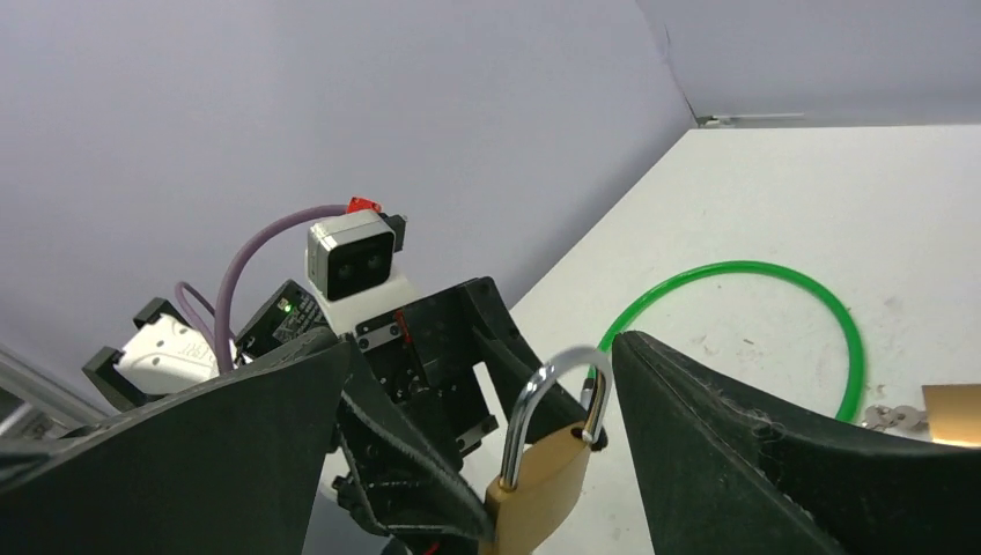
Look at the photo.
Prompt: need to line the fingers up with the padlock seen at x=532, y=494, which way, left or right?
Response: Right

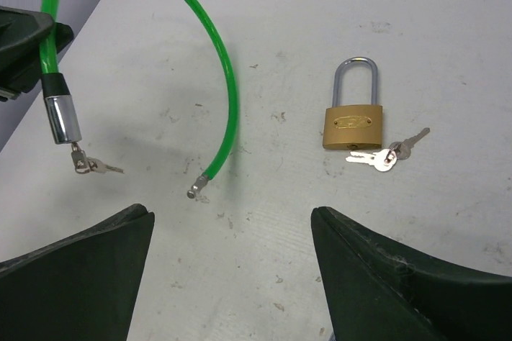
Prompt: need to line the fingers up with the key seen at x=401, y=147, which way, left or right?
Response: Right

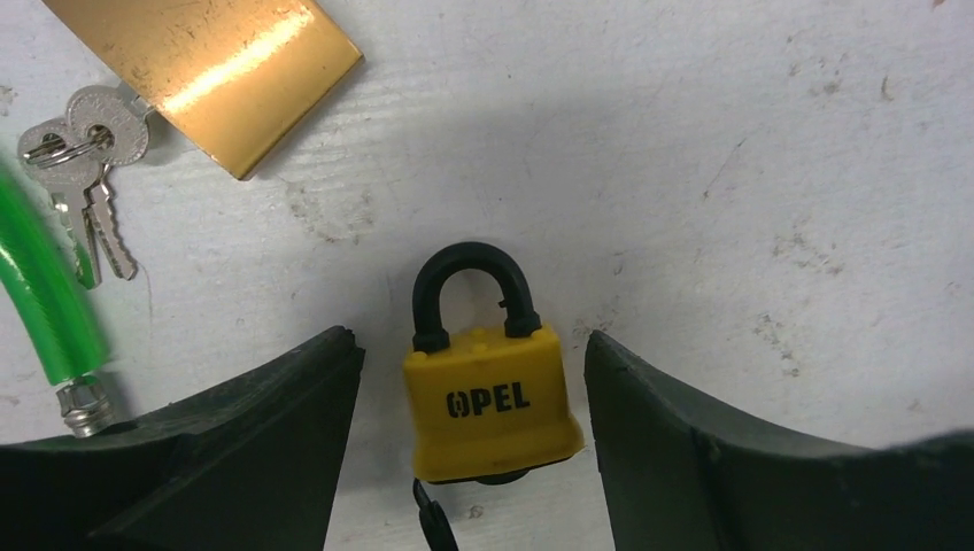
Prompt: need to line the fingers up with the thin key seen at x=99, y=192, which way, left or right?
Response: Left

